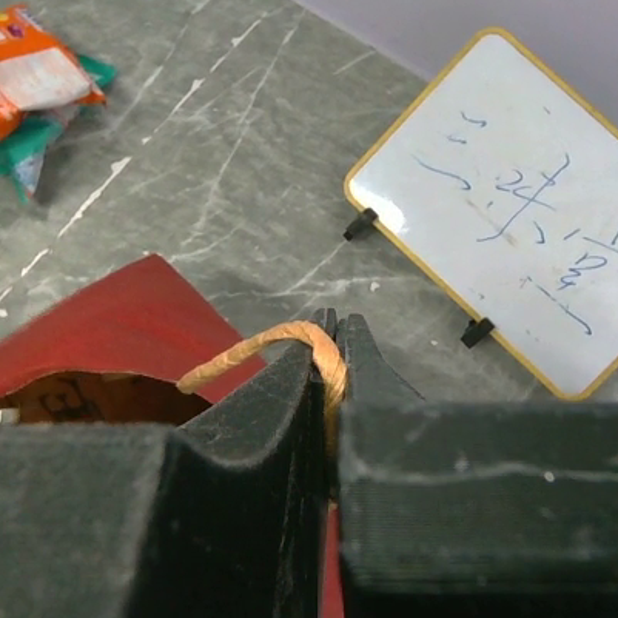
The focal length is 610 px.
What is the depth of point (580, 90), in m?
0.61
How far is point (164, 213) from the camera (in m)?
0.55
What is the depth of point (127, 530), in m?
0.03
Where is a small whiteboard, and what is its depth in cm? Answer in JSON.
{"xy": [558, 235], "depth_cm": 54.8}
